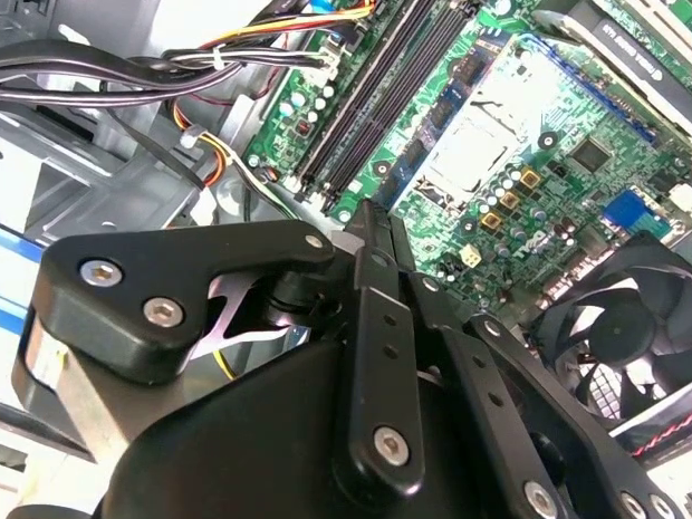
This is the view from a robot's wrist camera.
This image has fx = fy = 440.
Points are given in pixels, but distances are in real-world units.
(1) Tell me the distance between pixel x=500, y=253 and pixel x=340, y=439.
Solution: roughly 27.6 centimeters
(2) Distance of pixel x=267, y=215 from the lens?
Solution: roughly 32.7 centimeters
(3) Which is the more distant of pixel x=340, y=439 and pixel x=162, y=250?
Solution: pixel x=162, y=250
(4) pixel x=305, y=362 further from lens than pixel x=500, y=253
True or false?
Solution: false
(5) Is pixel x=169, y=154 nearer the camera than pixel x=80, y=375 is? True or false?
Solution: false
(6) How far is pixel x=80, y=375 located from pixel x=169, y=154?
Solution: roughly 18.0 centimeters
